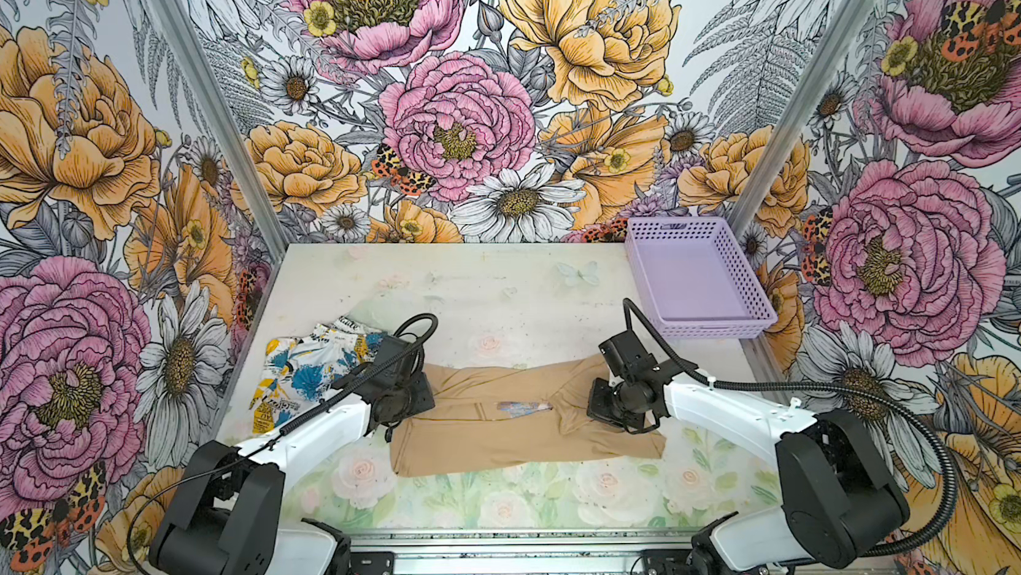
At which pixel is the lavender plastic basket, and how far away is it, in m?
(680, 266), 1.213 m
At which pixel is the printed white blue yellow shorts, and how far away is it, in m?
(299, 375), 0.960 m
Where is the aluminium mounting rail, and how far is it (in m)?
(372, 570), 0.755 m
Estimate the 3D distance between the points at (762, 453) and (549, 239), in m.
0.841
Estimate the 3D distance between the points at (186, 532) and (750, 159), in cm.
121.9
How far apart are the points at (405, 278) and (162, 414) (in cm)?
56.2
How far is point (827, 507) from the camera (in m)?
0.435
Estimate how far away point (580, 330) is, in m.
1.080
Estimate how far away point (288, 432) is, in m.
0.508
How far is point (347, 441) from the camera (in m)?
0.597
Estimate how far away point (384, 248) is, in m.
1.254
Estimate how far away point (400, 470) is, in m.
0.855
